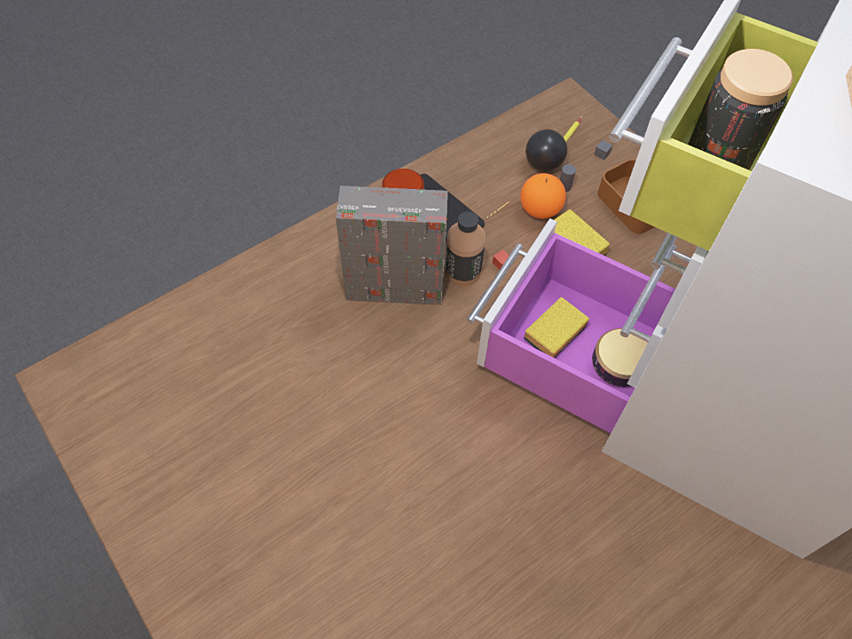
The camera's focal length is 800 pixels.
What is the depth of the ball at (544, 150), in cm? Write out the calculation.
Real size ≈ 7.0 cm
Edge pixels: (525, 150), (566, 150)
Apparent size = 566 - 525 = 41 px
Depth = focal length × real size / apparent size = 800 × 7.0 / 41 = 136.6 cm
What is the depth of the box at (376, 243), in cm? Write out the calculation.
Real size ≈ 15.1 cm
Edge pixels: (339, 242), (444, 247)
Apparent size = √((444 - 339)² + (247 - 242)²) = 105 px
Depth = focal length × real size / apparent size = 800 × 15.1 / 105 = 115.0 cm
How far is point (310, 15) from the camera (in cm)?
301.0
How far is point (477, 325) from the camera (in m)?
1.258
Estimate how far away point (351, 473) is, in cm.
112.8
